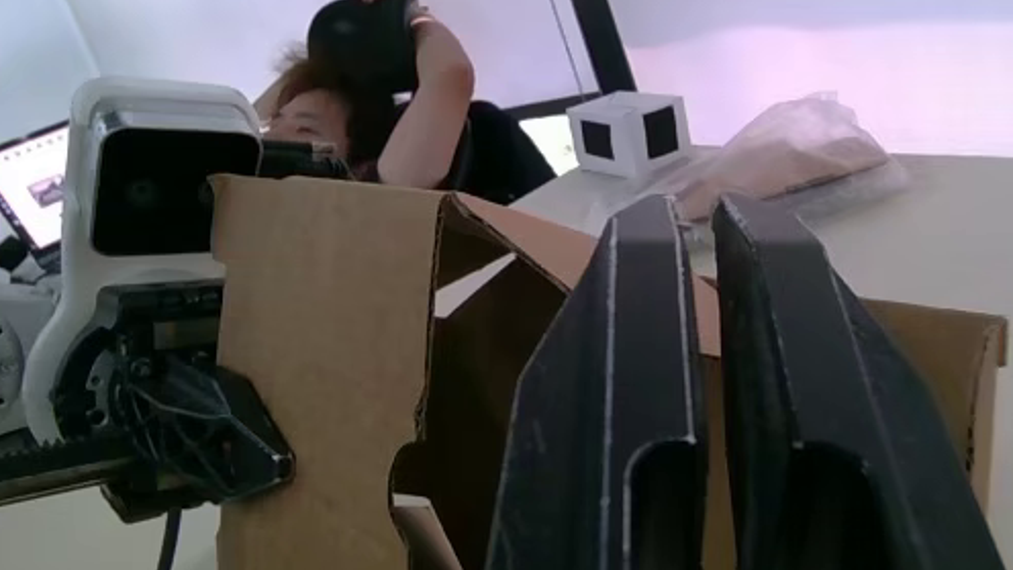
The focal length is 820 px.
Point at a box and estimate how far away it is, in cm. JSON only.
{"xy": [630, 135], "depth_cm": 81.4}
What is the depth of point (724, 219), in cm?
9.6
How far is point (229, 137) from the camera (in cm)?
22.7
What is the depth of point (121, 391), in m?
0.210
